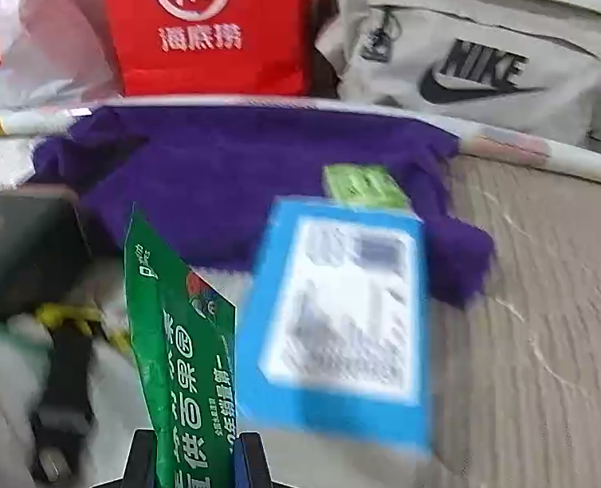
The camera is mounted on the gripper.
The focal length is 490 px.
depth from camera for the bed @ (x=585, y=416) Depth: 9.7 inches.
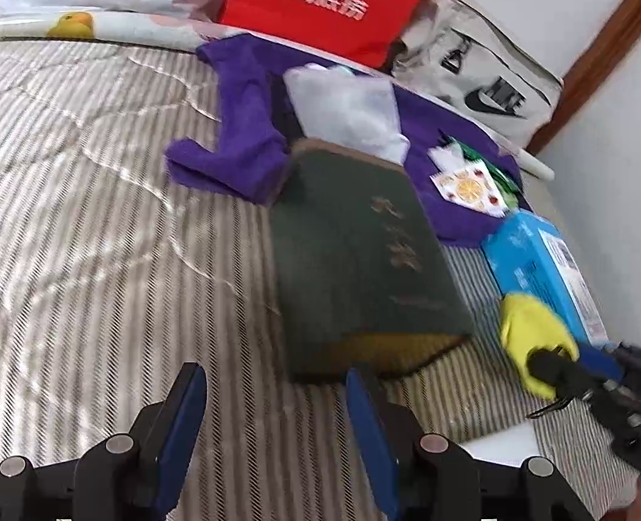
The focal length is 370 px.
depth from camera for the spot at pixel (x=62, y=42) Depth: 10.3 inches.
